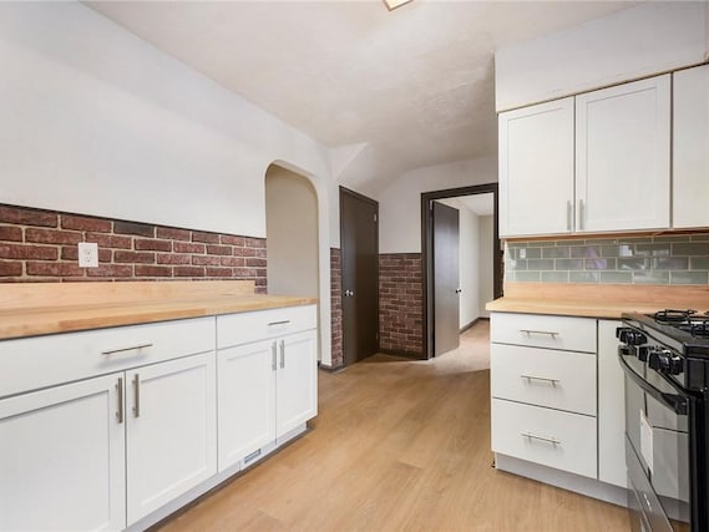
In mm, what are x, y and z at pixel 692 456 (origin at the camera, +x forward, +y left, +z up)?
(833, -845, -477)

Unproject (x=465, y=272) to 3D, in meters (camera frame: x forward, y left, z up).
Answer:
(6.29, -2.08, -0.12)

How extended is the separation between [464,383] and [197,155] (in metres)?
2.90

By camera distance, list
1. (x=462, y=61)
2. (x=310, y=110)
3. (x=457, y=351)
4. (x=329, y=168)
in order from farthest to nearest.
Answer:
(x=457, y=351), (x=329, y=168), (x=310, y=110), (x=462, y=61)

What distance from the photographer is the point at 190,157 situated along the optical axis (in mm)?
2090

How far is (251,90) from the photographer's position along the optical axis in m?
2.36

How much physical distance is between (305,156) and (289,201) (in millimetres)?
697

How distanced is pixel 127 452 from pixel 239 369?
1.75ft

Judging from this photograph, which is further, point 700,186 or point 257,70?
point 257,70

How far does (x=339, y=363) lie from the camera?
3626mm

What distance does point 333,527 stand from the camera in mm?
1390

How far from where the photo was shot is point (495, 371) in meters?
1.75

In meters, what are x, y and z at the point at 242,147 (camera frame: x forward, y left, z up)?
(2.45, 0.82, 0.87)

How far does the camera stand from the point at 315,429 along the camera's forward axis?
2.24 m

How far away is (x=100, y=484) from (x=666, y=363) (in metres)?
1.79

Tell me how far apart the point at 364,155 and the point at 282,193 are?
101 cm

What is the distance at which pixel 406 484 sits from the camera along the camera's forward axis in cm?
167

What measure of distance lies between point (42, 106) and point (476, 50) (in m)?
2.19

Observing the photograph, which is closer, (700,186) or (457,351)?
(700,186)

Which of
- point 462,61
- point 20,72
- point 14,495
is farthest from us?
point 462,61

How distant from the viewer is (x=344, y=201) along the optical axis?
12.2ft

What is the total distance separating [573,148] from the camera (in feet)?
5.92

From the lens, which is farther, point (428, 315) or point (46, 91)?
point (428, 315)
